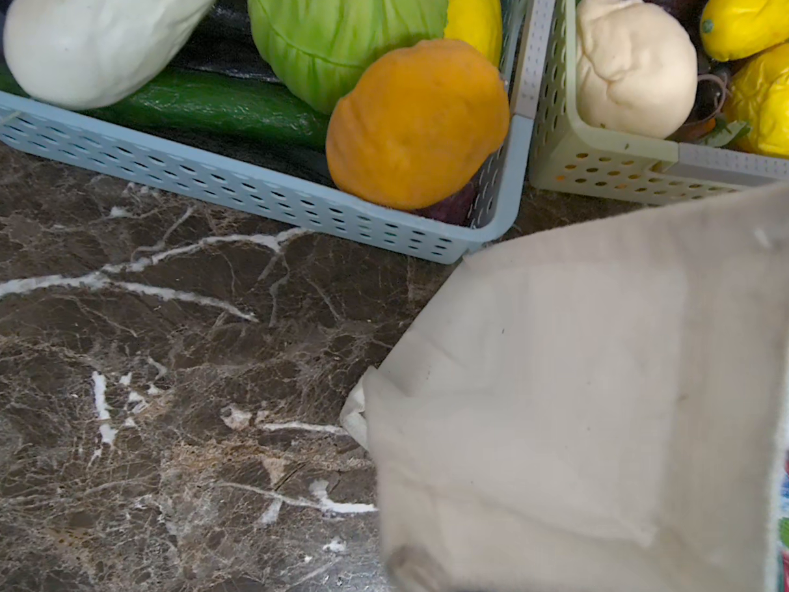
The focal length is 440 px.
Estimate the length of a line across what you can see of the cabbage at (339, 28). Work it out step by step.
Real span ≈ 9.2 cm
Opposite edges: (251, 28), (444, 28)
Apparent span = 444 − 251 = 193 px
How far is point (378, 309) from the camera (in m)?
0.28
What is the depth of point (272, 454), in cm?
26.2
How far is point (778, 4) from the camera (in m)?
0.25
